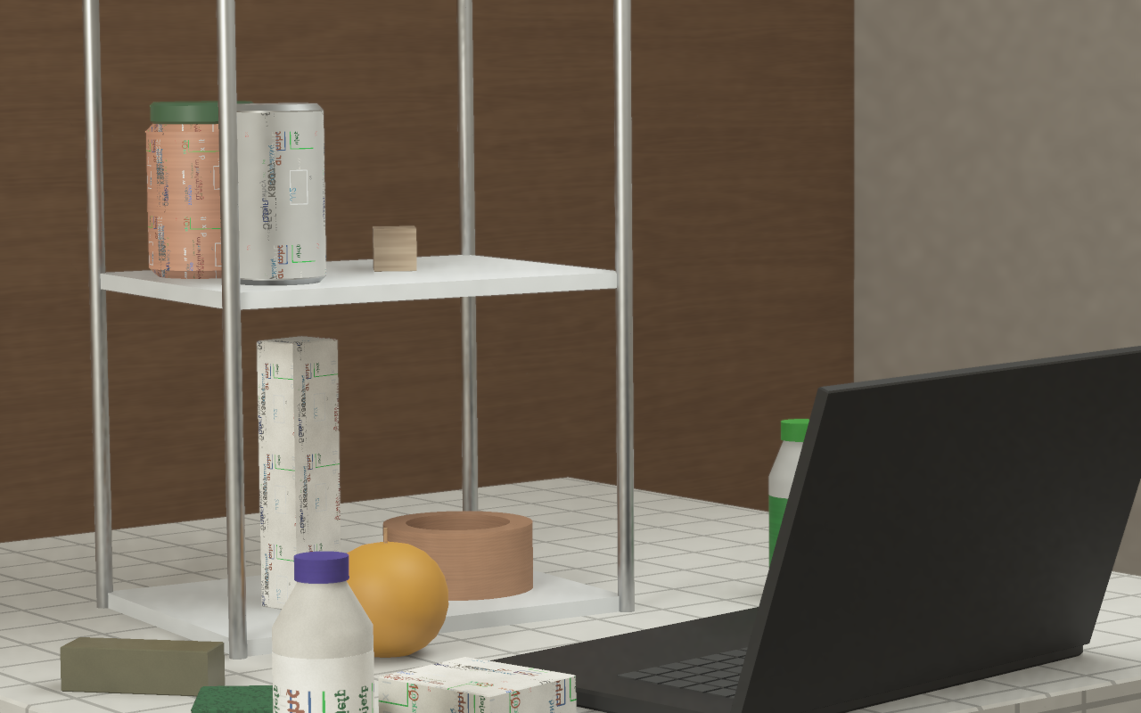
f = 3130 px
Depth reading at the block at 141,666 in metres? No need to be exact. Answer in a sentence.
Along the camera's viewing axis, the block at 141,666 is 2.0 metres out.

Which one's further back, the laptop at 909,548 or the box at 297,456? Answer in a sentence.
For the laptop at 909,548 versus the box at 297,456, the deeper object is the box.

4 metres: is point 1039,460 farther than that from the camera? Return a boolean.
False

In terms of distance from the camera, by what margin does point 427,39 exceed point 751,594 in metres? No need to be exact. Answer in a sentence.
From the camera, point 427,39 is more distant than point 751,594 by 3.2 metres.

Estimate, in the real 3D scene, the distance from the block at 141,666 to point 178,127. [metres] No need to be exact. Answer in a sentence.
The direct distance between the block at 141,666 and point 178,127 works out to 0.4 metres.

